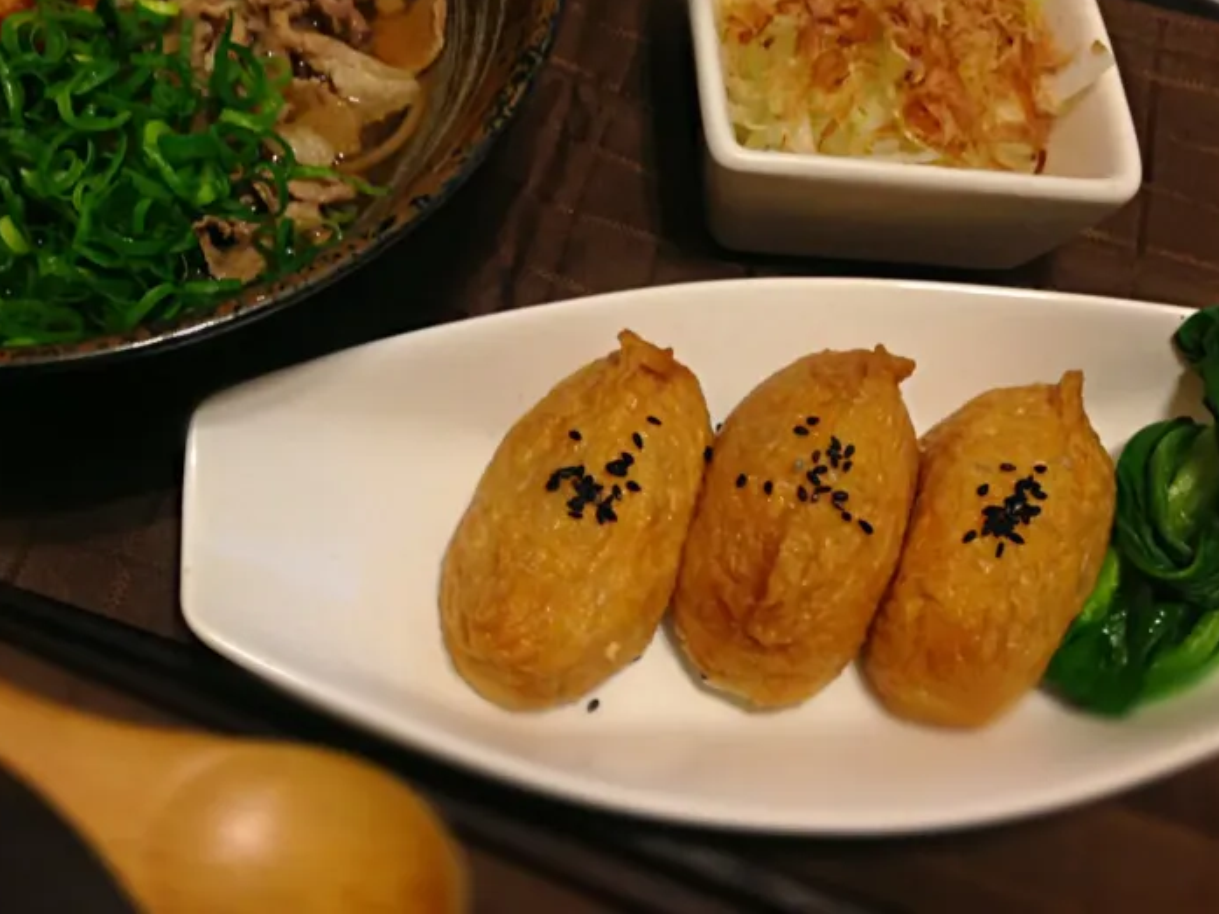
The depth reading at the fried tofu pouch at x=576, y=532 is 333 millimeters.
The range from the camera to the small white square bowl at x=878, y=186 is 370 millimeters.
